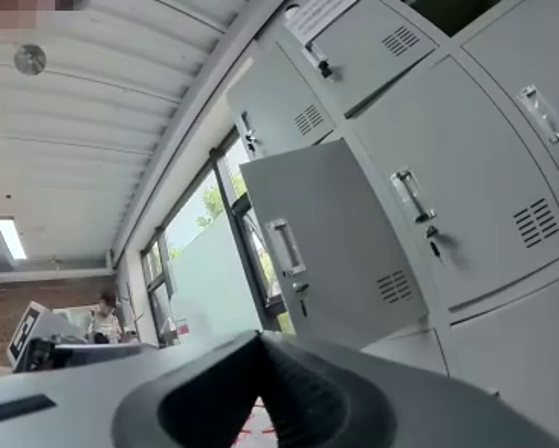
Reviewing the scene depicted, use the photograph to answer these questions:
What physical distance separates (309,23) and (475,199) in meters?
0.636

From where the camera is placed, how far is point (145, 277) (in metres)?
3.477

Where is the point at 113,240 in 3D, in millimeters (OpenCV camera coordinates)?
(-2857, 297, 3458)

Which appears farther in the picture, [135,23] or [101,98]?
[101,98]

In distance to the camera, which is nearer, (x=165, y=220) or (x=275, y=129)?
(x=275, y=129)

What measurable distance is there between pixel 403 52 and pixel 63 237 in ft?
13.997

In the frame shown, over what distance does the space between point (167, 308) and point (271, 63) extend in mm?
3404

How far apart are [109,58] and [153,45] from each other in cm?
34.0

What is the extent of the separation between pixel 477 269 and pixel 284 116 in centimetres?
58.7

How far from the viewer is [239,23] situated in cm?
131.5

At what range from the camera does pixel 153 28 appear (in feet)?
3.849

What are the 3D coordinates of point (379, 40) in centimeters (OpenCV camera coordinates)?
(23.9, -42.8, 43.6)

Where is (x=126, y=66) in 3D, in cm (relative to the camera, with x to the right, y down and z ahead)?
(-113.7, -118.2, 132.3)

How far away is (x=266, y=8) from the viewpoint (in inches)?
46.93

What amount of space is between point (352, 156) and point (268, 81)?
393mm

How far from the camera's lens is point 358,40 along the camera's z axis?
1.537 feet

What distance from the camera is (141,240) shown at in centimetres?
329.4

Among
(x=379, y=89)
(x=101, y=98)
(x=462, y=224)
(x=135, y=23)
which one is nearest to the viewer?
(x=462, y=224)

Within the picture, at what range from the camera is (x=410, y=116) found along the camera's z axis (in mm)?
416

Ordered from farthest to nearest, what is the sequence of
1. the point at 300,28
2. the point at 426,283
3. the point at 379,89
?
the point at 300,28, the point at 379,89, the point at 426,283

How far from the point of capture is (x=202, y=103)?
1.726m

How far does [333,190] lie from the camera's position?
474mm

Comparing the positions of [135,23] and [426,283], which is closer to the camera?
[426,283]
